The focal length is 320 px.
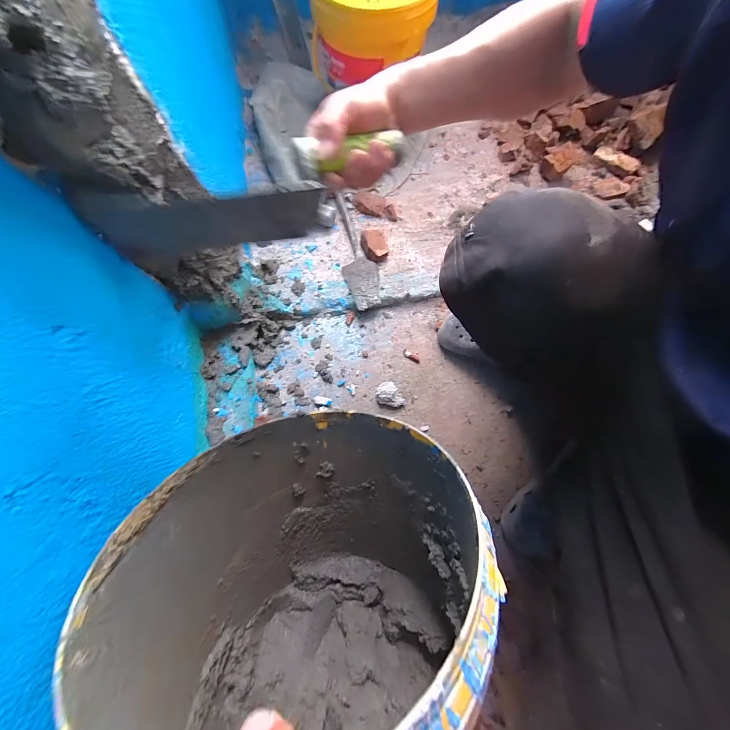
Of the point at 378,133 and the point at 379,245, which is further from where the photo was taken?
the point at 379,245

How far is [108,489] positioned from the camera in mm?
333

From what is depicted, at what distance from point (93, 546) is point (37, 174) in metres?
0.354

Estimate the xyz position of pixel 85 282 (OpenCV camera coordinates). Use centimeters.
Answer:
(-29.9, -8.8, 33.9)

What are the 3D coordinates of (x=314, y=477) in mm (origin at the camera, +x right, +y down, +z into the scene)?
(-69, 156, 439)

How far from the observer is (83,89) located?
0.861 feet

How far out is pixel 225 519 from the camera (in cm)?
38.8

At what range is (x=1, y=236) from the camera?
0.272 m

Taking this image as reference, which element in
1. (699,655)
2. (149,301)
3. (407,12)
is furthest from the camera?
(407,12)

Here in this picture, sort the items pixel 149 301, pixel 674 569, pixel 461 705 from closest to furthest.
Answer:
pixel 461 705 → pixel 674 569 → pixel 149 301

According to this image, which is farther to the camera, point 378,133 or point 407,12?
point 407,12

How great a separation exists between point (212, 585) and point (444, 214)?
0.804 meters

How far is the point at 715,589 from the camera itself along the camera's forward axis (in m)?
0.219

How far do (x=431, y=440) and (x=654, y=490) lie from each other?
0.613ft

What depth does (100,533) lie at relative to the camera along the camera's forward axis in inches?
12.46

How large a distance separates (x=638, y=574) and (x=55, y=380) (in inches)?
19.80

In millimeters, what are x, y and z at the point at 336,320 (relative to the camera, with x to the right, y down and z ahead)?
(-62, -96, 688)

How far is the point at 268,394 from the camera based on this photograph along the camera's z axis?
62.7cm

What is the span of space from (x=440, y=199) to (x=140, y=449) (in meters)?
0.771

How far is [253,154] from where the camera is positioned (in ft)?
2.568

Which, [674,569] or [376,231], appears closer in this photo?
[674,569]

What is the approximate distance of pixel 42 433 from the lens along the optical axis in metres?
0.270

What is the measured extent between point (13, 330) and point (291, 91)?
2.869ft
